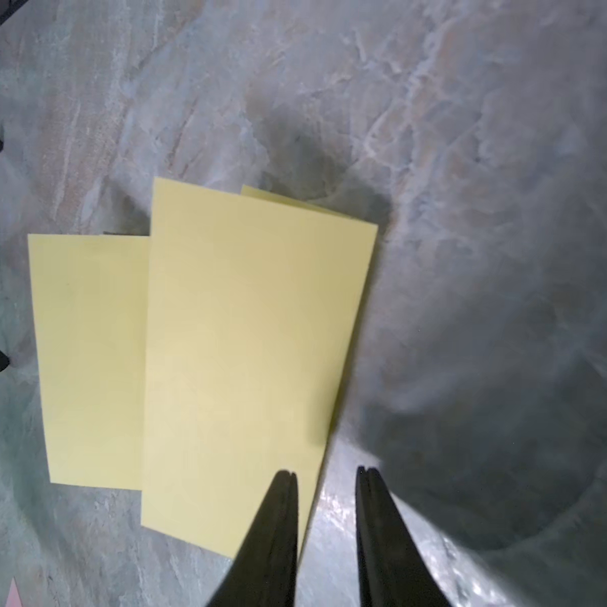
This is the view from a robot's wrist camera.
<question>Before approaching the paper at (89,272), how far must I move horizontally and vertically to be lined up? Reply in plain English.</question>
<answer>Slide 0.098 m left and 0.033 m up.</answer>
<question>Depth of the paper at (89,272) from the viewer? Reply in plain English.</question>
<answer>I'd say 0.143 m.</answer>
